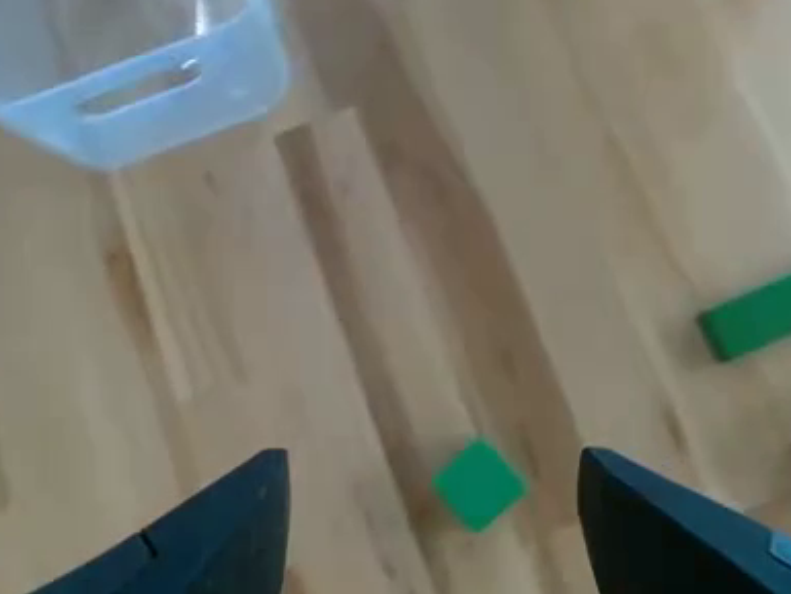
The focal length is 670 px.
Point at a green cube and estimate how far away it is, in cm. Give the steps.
Location: (477, 481)
Edges: (454, 456), (502, 513)
Apparent size = √((502 − 454)² + (513 − 456)²) = 75 px
Physical size ≈ 3.0 cm
Depth = focal length × physical size ÷ apparent size = 670 × 3.0 ÷ 75 = 26.8 cm
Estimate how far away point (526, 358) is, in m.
0.314
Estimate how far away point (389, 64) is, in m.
0.342
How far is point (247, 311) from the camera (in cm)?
33.1
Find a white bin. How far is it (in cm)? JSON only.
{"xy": [111, 72], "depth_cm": 26.7}
